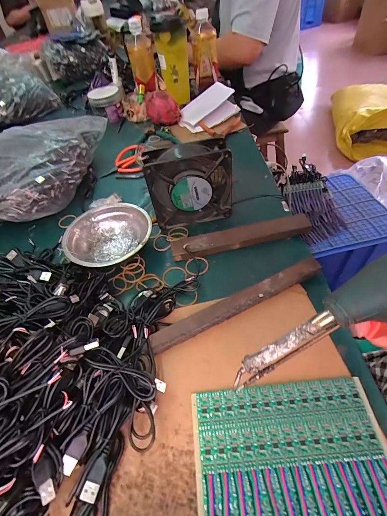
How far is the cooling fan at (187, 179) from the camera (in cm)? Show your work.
Opposite edges: (143, 173), (232, 173)
Real span ≈ 13.5 cm
Apparent span = 232 - 143 = 89 px
Focal length ≈ 270 px
Distance from the camera = focal length * real span / apparent span = 270 * 13.5 / 89 = 41.0 cm
